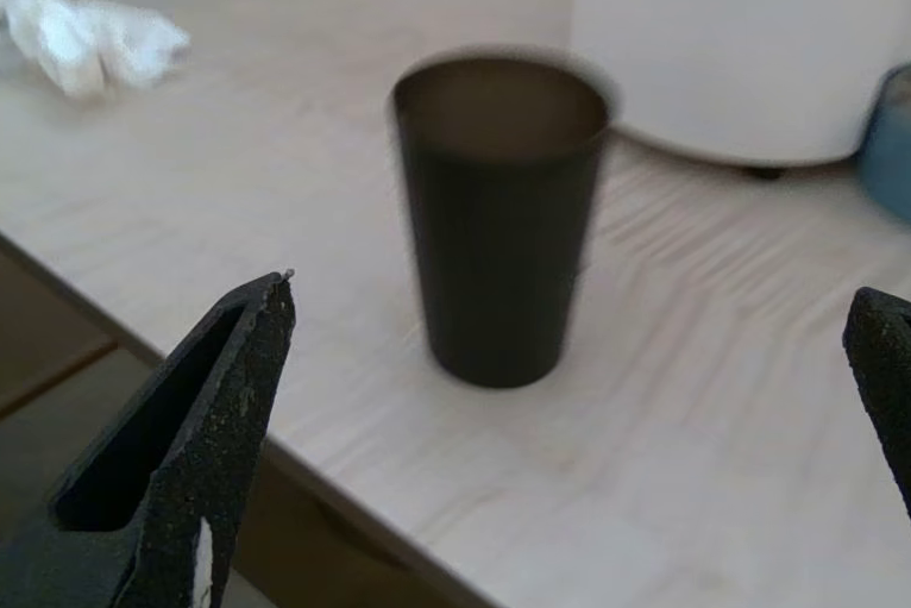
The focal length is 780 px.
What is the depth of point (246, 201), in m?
0.429
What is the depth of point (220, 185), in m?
0.441
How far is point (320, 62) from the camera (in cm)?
56.5
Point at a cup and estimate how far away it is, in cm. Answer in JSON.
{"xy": [501, 111], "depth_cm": 28.6}
